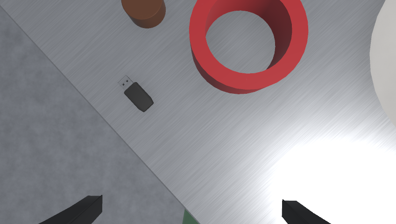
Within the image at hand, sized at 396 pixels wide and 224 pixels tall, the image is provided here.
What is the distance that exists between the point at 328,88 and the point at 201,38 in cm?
14.9

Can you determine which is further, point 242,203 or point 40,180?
point 40,180

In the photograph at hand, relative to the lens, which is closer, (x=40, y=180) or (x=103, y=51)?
(x=103, y=51)

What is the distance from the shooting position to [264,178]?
25.7cm

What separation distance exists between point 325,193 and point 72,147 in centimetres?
117.7

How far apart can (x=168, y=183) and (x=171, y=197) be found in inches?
37.94

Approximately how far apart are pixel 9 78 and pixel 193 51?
1330 mm

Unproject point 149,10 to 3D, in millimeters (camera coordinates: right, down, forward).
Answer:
(-47, -99, 234)

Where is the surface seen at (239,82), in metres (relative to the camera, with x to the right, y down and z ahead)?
(0.036, -0.025, 0.210)

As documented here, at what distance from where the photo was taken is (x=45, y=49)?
0.856 ft

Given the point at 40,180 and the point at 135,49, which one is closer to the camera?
the point at 135,49

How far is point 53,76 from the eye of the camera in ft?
3.83

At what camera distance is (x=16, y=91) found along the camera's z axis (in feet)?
3.84

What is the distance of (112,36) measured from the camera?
26.0 centimetres

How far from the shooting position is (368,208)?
0.26m

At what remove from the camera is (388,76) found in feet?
0.80

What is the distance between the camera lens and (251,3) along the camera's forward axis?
239mm

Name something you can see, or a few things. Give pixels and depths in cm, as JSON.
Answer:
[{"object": "cylinder", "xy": [145, 12], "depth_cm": 23.4}, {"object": "plug", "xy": [136, 94], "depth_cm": 25.1}]
